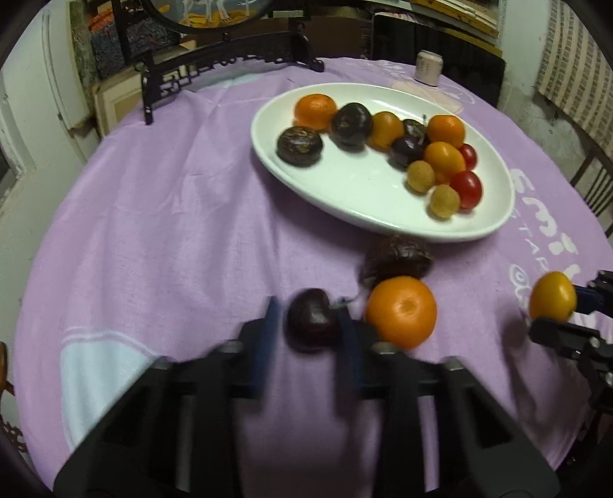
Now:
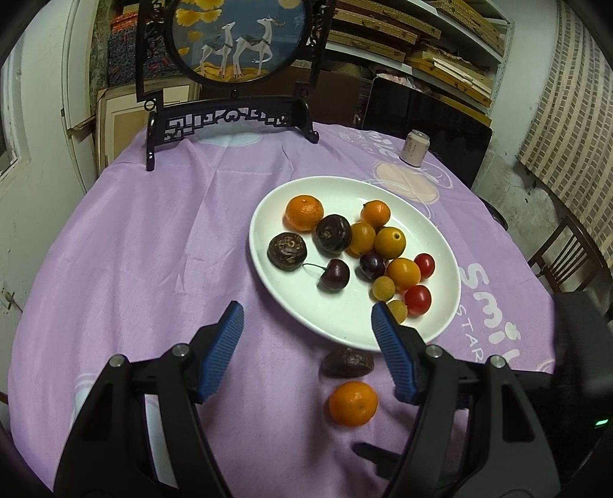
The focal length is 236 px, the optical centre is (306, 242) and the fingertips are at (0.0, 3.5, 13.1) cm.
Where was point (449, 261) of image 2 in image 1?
[492, 156]
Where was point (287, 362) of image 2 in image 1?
[313, 272]
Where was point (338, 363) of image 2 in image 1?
[385, 257]
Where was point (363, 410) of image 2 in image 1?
[422, 318]
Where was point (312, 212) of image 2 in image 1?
[323, 105]
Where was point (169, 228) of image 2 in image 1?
[168, 158]
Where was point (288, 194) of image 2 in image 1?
[295, 98]
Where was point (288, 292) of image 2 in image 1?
[307, 181]
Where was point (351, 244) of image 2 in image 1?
[375, 134]
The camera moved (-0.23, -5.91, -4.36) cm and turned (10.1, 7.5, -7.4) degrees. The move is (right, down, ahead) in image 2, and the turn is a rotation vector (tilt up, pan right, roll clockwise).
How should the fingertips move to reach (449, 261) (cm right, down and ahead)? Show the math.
Same point in image 1: (492, 156)
Lens distortion: too large to triangulate
Depth by eye ≈ 26.6 cm
Right of the camera ≈ 18.6 cm
Down from the camera ≈ 2.4 cm
Offset = (right, down, depth) − fingertips = (18.6, 2.4, 26.6) − (0.0, 3.5, 13.1) = (18.6, -1.1, 13.5) cm
Is that point where the fingertips would close? no
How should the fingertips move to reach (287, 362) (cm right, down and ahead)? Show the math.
Same point in image 1: (313, 272)
Lens distortion: too large to triangulate
Depth by eye ≈ 17.8 cm
Right of the camera ≈ -1.5 cm
Down from the camera ≈ 10.0 cm
Offset = (right, down, depth) − fingertips = (-1.5, 10.0, 17.8) − (0.0, 3.5, 13.1) = (-1.5, 6.5, 4.7) cm
Is that point where the fingertips would close? no
